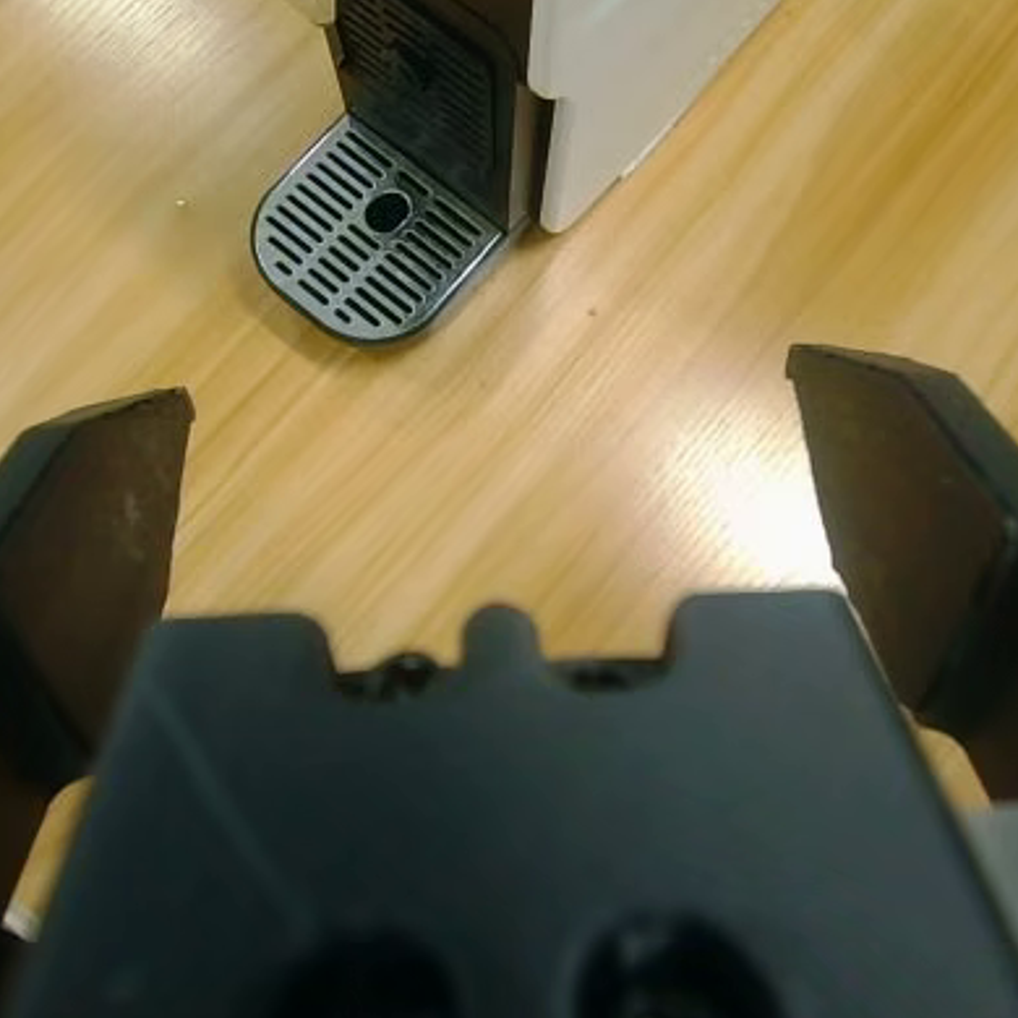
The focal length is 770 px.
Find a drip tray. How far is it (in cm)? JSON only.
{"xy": [366, 244], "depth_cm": 30.4}
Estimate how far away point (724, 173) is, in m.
0.339
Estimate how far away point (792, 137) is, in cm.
34.3
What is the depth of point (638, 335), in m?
0.322
